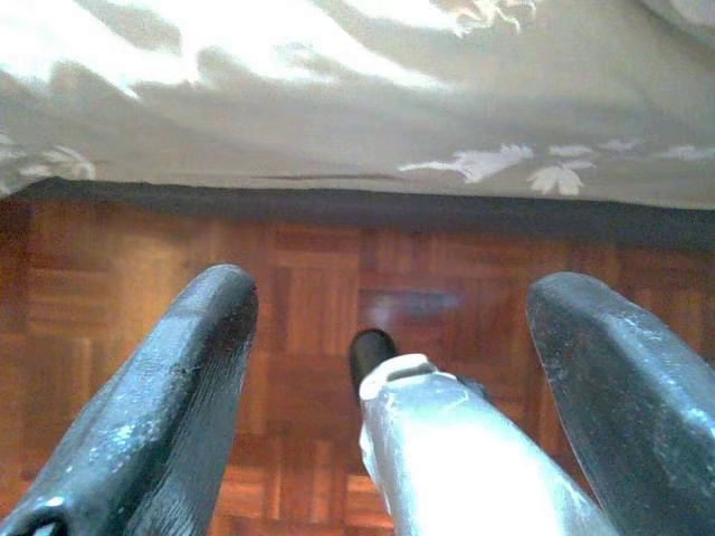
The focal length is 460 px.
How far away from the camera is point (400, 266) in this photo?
67.6 cm

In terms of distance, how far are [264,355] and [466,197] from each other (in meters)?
0.400

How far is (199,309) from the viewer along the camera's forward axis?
3.01 inches

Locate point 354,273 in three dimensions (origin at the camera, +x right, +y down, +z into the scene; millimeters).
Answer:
(-4, 9, 674)

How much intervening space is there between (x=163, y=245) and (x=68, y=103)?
399 mm

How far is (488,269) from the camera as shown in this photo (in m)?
0.679

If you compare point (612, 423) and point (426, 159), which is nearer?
point (612, 423)

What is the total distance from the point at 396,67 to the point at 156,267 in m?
0.528

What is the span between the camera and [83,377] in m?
0.658

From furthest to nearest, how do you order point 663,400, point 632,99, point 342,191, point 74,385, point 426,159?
point 74,385 > point 342,191 > point 426,159 > point 632,99 > point 663,400

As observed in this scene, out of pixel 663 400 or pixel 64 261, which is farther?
pixel 64 261

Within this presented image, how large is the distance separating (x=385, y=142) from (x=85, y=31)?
0.194 m

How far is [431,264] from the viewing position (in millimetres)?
677

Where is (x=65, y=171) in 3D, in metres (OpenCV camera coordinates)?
(-0.255, -0.084, 0.391)

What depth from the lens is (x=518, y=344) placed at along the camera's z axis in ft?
2.217

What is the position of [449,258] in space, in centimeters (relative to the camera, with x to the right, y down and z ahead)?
(14.0, -1.3, 67.8)

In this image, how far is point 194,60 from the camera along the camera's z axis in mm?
260

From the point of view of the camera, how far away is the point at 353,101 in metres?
0.283

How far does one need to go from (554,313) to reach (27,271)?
0.777 m

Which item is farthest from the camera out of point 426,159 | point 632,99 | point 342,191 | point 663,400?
point 342,191

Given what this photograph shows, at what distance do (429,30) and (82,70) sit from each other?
0.672ft

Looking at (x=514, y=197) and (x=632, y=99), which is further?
(x=514, y=197)

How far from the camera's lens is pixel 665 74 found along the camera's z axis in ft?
0.863
